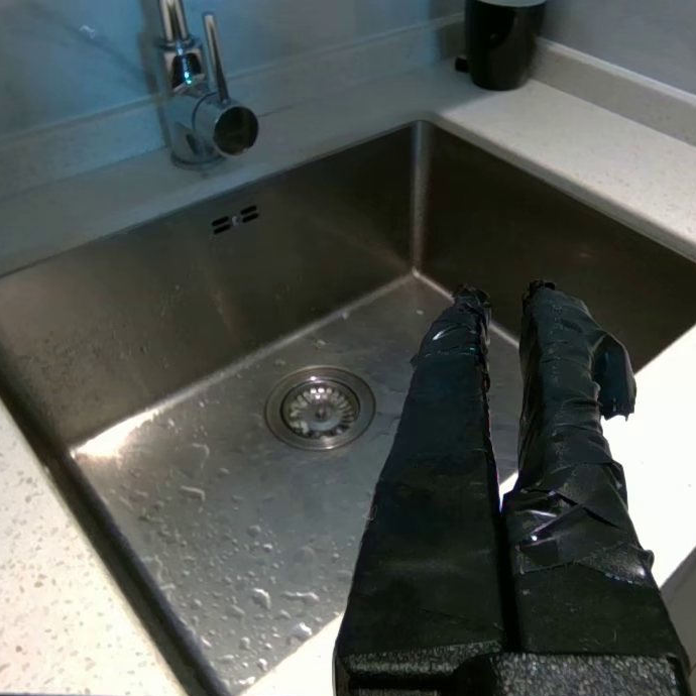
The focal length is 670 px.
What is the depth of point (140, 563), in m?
0.55
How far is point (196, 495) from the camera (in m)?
0.60
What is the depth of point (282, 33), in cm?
67.0
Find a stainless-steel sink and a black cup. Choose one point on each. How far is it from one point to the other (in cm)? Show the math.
Stainless-steel sink: at (105, 334), depth ≈ 58.9 cm
Black cup: at (501, 39), depth ≈ 71.8 cm
Gap in the image plane ≈ 49.3 cm
Depth gap = 71.8 - 58.9 = 12.9 cm
Total distance = √(gap in the image plane² + depth gap²) = √(49.3² + 12.9²) = 51.0 cm
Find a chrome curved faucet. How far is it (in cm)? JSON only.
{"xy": [200, 100], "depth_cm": 54.7}
